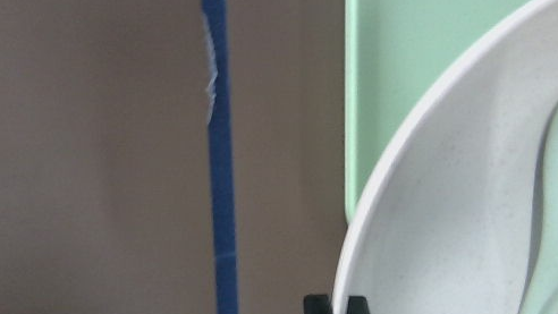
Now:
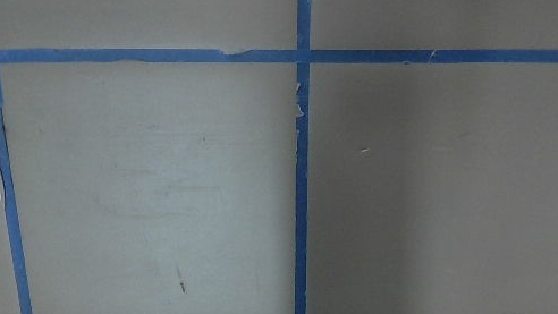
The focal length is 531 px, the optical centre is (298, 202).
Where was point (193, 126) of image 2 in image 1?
out of view
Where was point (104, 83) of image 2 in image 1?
out of view
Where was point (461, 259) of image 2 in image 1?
out of view
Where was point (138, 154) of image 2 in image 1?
out of view
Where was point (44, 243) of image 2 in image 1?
out of view
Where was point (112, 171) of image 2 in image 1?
out of view
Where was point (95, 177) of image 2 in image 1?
out of view
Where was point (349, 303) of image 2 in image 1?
out of view
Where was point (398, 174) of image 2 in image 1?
out of view
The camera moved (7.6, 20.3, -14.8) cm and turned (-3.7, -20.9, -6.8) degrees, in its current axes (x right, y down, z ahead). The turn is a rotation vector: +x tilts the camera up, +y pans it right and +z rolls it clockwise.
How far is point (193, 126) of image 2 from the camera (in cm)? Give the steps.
Match in image 1: out of view, so can't triangulate
Depth by eye ≈ 41.9 cm
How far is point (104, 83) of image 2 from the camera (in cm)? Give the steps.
Match in image 1: out of view, so can't triangulate
Depth by eye ≈ 40.9 cm
